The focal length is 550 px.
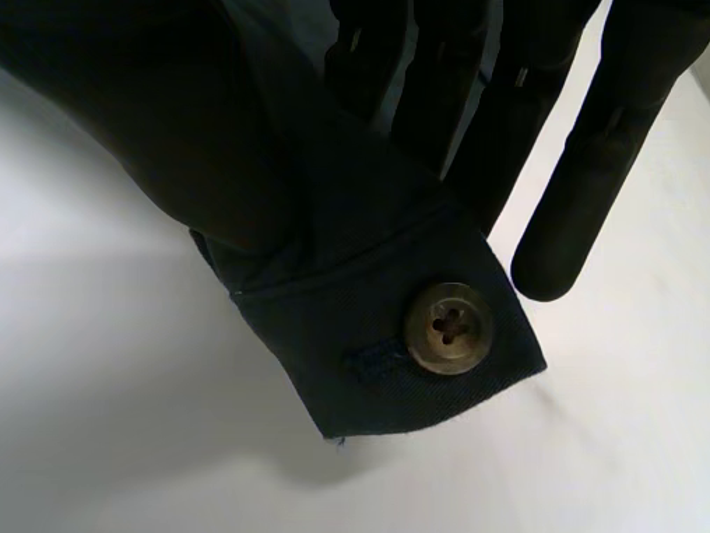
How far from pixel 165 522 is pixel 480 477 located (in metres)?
0.112

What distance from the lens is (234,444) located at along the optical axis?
161mm

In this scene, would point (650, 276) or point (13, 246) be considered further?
point (650, 276)

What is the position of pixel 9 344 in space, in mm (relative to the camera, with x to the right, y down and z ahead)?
(-89, 20, 144)

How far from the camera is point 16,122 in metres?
0.172

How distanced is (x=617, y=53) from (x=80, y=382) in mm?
149

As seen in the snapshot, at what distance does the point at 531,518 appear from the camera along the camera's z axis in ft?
0.667

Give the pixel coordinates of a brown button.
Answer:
(450, 328)

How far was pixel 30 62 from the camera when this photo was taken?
6.3 centimetres

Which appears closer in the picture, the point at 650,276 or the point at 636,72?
the point at 636,72

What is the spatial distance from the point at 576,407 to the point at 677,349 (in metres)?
0.115

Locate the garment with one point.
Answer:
(352,288)

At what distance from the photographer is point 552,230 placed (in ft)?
0.406

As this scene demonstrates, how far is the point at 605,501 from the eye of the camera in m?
0.228

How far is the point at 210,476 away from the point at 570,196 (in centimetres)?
12.0

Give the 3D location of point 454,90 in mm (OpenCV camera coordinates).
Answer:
(24, -41, 130)

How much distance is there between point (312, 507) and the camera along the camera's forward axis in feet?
0.535

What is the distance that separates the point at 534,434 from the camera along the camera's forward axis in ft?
0.735

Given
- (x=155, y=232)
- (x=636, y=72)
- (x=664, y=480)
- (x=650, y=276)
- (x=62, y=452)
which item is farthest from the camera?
(x=650, y=276)
